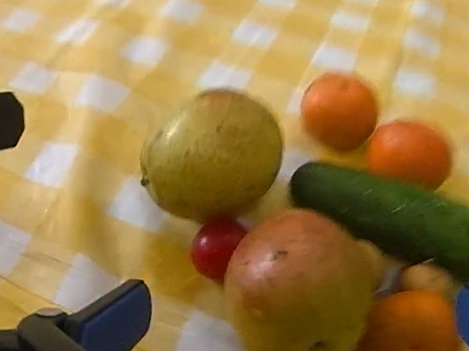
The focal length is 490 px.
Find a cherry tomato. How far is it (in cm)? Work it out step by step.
Position in the image: (218, 246)
Edges: (201, 273), (229, 217)
Size in the image = sqrt((229 - 201)**2 + (273 - 217)**2) = 63 px
Actual size ~ 2.9 cm
Distance = focal length * actual size / size in the image = 490 * 2.9 / 63 = 22.6 cm
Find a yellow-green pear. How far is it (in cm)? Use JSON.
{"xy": [212, 153], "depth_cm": 20.3}
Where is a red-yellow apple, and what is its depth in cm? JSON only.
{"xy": [300, 291], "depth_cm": 16.6}
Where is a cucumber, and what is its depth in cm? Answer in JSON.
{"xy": [424, 233], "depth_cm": 22.5}
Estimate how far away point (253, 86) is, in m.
0.312
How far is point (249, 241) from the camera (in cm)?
18.6
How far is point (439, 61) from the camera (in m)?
0.368
